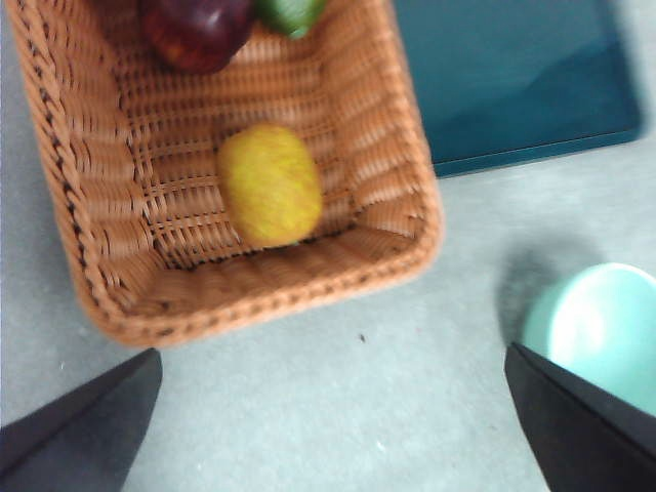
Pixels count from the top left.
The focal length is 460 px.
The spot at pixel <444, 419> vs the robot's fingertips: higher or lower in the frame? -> In the frame, the spot at pixel <444, 419> appears lower than the robot's fingertips.
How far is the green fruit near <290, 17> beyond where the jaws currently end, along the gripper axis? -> 7.9 in more.
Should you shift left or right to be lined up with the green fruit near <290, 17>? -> It's left for the green fruit near <290, 17>.
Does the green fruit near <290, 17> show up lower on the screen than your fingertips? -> No.
